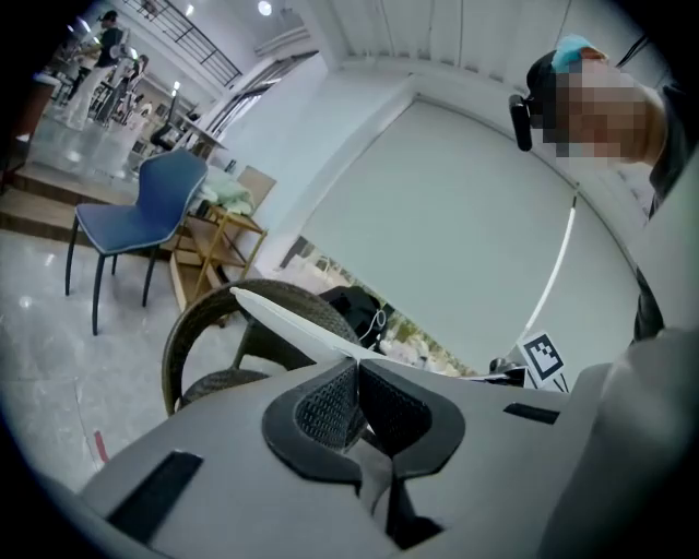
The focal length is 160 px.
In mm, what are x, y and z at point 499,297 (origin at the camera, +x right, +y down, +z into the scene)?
(882, 107, 804)

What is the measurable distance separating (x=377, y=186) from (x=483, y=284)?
95.7 centimetres

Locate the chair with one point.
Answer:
(188, 333)

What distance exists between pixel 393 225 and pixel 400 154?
600 millimetres

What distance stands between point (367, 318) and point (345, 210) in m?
0.794

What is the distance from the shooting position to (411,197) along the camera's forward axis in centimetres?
100.3

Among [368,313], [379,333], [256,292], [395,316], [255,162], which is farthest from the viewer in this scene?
[255,162]

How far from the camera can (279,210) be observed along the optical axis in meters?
1.069

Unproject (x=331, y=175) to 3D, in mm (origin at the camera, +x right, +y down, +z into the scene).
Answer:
(-168, -786, 1106)

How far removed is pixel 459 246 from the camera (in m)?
0.898

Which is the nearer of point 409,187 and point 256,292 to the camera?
point 256,292

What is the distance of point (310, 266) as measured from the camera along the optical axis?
1029mm

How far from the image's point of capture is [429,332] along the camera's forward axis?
36.61 inches

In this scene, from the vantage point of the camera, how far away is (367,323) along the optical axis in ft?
2.448

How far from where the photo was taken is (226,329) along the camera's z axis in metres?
0.882

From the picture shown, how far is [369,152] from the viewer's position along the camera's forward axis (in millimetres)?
1114

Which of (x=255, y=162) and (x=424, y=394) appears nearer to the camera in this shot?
(x=424, y=394)

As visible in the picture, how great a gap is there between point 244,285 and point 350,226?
87.3cm
